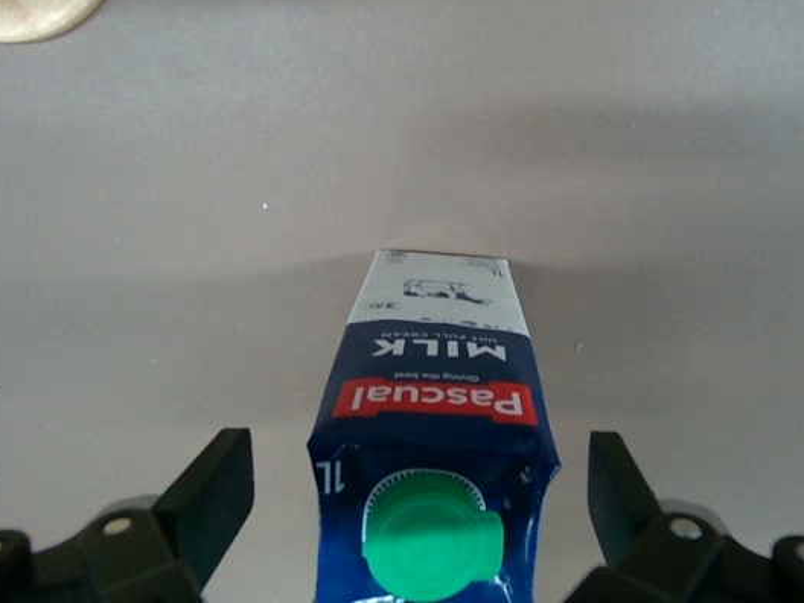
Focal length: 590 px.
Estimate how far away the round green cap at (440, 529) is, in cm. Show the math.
True size: about 3.2 cm
Endpoints: (367, 562), (484, 511)
Size in the image = sqrt((484 - 367)^2 + (562 - 511)^2) = 128 px
Distance = focal length * true size / size in the image = 590 * 3.2 / 128 = 14.8 cm
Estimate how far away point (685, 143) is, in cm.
32.4
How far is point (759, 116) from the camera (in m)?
0.321
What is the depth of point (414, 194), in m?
0.328
